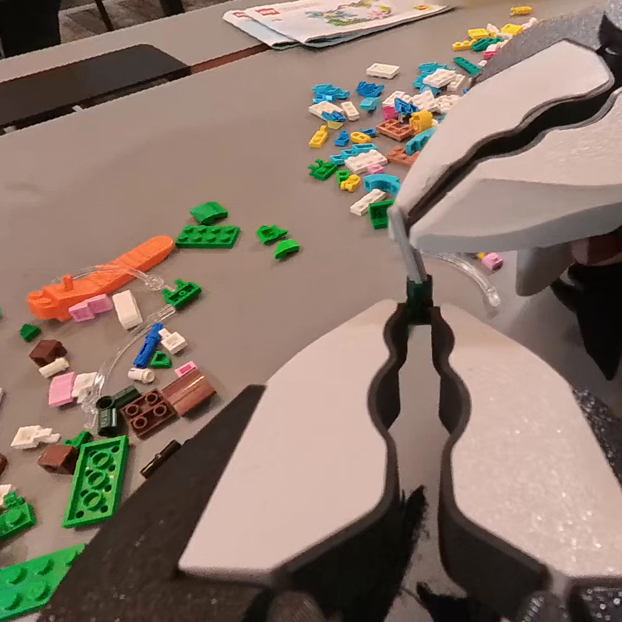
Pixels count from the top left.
Operator: Looking at this photo, what's the depth of the spot at pixel (59,232)?
Robot: 0.327 m
Operator: Looking at this photo, what's the depth of the spot at pixel (359,491)?
Robot: 0.072 m
Operator: Looking at this photo, what's the depth of the spot at pixel (465,402)?
Robot: 0.086 m
Operator: Looking at this photo, what's the depth of the spot at pixel (410,563)?
Robot: 0.149 m
Operator: Looking at this photo, what's the depth of the spot at pixel (581,465)?
Robot: 0.069 m
